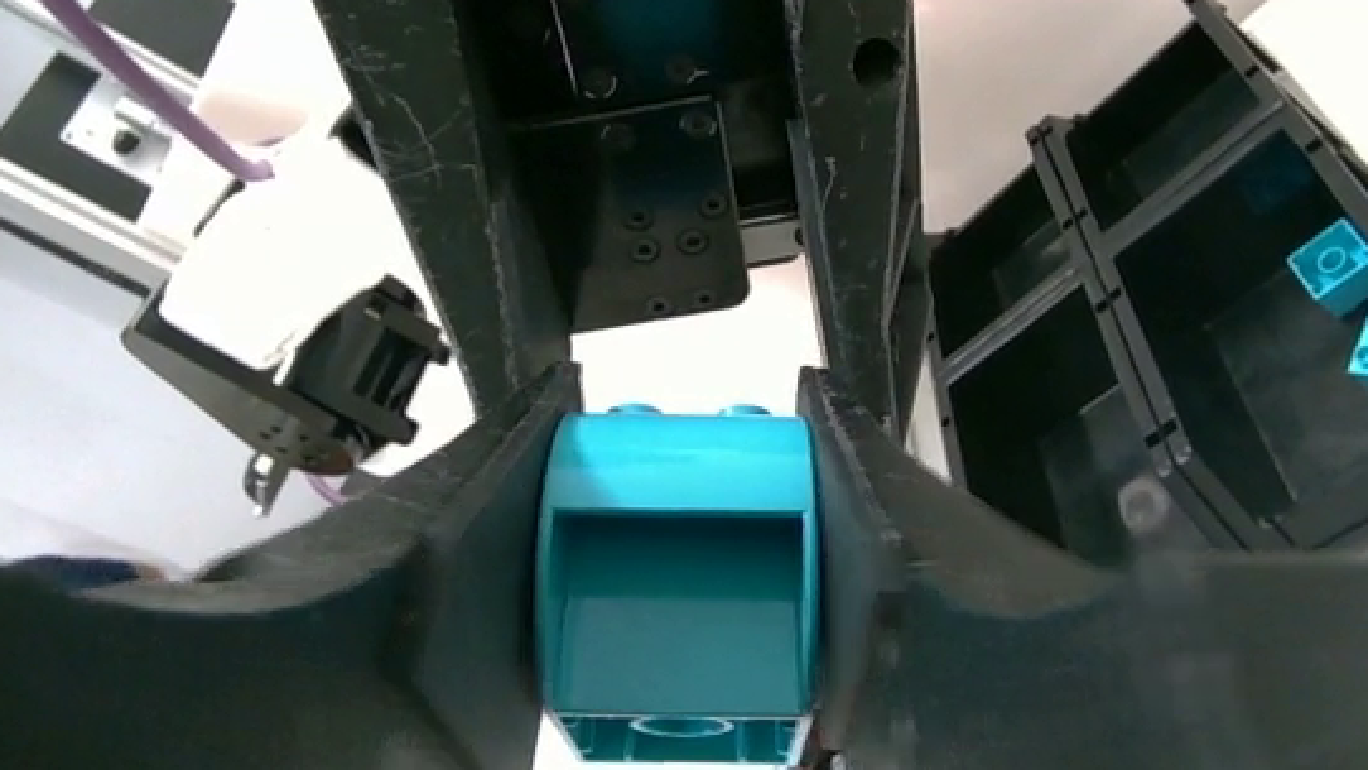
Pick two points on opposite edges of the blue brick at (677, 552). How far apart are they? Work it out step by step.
Real size: about 4.3 cm
Edges: (677, 415), (677, 761)
Size in pixels = 761 - 415 = 346 px
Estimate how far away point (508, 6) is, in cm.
16.3
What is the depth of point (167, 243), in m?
0.812
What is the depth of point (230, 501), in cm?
274.1
